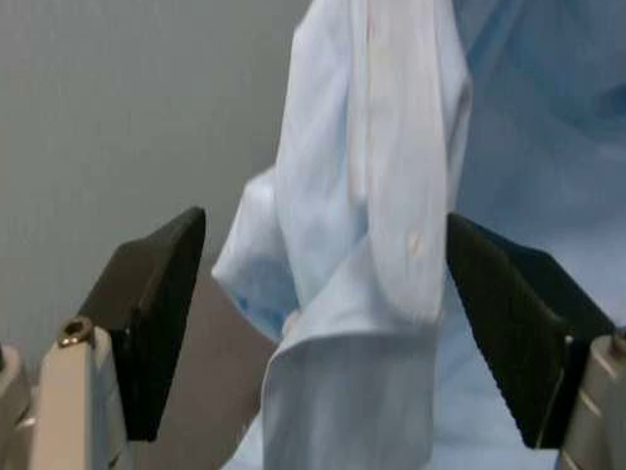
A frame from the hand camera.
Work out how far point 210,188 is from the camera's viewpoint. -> 577 millimetres
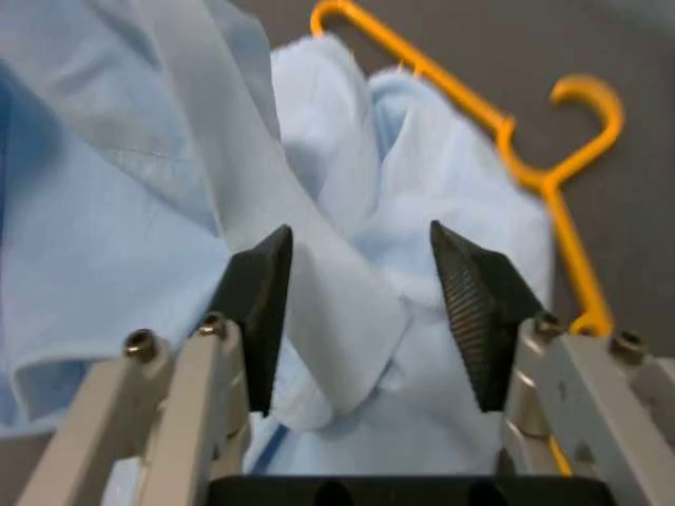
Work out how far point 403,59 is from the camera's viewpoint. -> 333 millimetres
